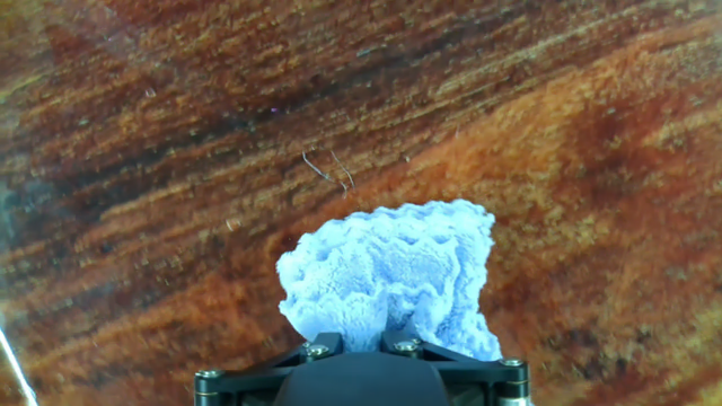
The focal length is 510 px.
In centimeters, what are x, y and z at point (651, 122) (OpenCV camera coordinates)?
(15.4, -4.7, 27.6)

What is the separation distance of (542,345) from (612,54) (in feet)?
0.533

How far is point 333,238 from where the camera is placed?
0.205m

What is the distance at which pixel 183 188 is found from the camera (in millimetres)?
284

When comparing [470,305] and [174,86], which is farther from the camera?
[174,86]

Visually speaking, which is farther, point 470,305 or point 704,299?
point 704,299

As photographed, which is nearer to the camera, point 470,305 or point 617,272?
point 470,305

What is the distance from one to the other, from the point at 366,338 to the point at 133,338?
7.05 inches

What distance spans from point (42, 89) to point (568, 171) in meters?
0.293

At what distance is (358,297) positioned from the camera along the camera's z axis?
18.0 centimetres

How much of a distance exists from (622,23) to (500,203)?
0.382 feet

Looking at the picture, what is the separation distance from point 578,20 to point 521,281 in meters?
0.144

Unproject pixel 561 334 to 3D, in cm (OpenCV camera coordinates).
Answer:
(10.7, 6.8, 28.1)

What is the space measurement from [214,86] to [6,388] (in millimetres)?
212

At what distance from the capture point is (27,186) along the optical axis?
0.937ft

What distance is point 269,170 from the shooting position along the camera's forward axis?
0.283 m

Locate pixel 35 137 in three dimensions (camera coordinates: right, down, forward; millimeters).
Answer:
(-184, -41, 284)

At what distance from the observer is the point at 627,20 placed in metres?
0.275

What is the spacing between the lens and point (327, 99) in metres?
0.280

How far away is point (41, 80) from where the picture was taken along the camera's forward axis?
0.283 m

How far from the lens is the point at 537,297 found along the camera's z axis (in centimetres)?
28.1
